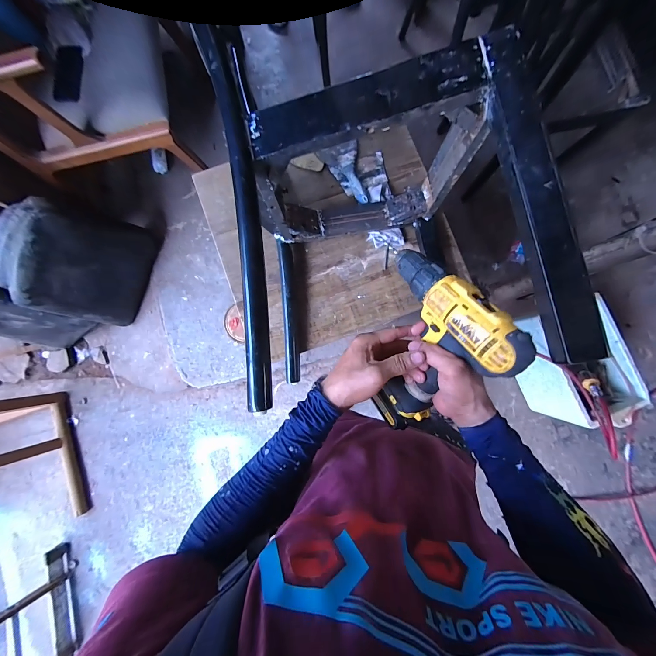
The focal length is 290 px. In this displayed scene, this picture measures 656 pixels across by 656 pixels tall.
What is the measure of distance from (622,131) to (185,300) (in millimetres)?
1960

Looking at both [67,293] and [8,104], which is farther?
[67,293]

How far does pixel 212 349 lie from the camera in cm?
123.6

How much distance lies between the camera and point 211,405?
1.317 m

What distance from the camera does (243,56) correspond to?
4.373 feet

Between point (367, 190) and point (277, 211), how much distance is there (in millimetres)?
309

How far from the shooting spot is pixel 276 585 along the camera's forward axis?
0.600 feet

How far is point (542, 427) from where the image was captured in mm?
1197

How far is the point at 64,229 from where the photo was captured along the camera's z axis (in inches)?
37.93

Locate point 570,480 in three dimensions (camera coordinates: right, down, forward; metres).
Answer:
(0.981, 0.617, 1.158)

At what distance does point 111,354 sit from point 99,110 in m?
0.964

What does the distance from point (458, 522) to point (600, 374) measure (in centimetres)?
113.0

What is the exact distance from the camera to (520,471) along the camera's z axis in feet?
1.052

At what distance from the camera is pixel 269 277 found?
0.747 meters

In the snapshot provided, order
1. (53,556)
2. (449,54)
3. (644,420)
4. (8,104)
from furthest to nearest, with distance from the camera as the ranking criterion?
1. (53,556)
2. (644,420)
3. (8,104)
4. (449,54)

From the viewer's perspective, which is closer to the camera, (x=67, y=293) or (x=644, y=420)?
(x=67, y=293)

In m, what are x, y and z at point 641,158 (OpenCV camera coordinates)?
(1.414, -0.762, 1.290)

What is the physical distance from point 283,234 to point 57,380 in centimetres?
150.0

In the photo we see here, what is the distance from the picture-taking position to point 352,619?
0.535ft

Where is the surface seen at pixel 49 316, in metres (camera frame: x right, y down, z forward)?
(-1.058, -0.044, 1.089)

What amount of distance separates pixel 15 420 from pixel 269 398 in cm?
183.5

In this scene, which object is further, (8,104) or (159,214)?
(159,214)

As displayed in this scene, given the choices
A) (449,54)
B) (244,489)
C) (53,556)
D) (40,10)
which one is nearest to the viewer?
(244,489)
